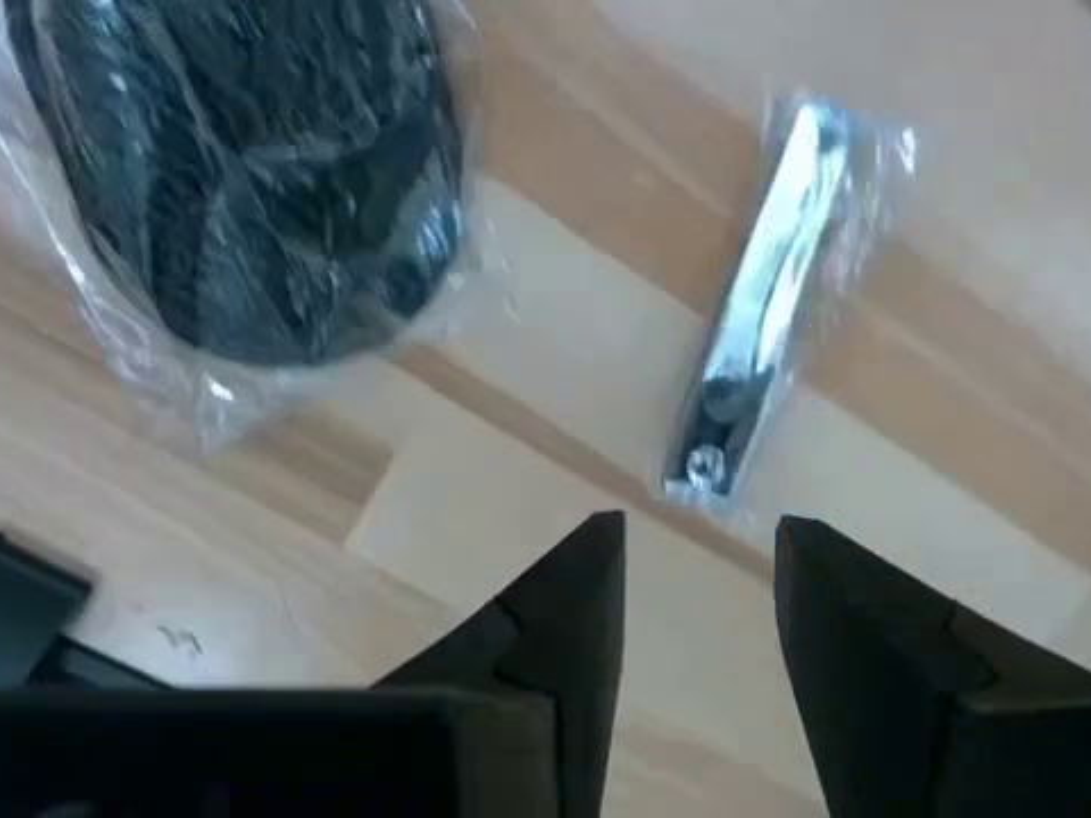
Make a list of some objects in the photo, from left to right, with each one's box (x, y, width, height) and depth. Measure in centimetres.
black mouse in plastic: [5, 0, 459, 366], 13.1 cm
silver nail clipper: [664, 100, 191, 407], 15.0 cm

